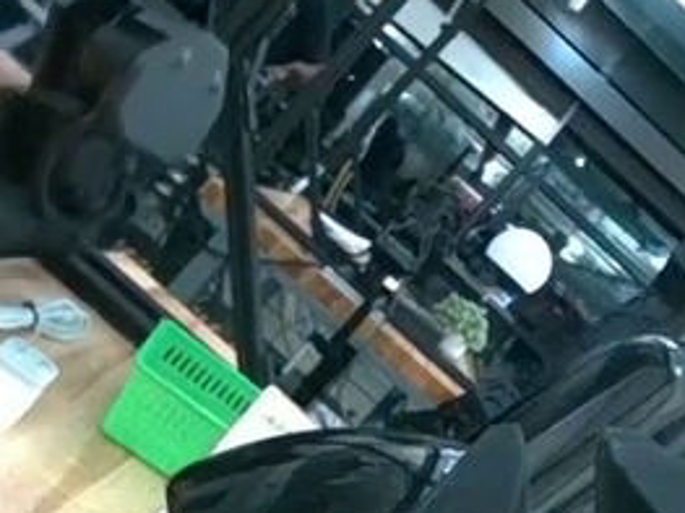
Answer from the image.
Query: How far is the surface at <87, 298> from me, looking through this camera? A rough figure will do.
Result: 75 cm
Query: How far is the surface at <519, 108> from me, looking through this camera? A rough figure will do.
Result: 413 cm
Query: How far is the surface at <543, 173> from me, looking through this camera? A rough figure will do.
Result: 409 cm
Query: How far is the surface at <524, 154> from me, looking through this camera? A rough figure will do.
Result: 411 cm
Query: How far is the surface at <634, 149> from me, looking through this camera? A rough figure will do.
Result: 399 cm
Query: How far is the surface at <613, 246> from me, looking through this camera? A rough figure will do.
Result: 400 cm
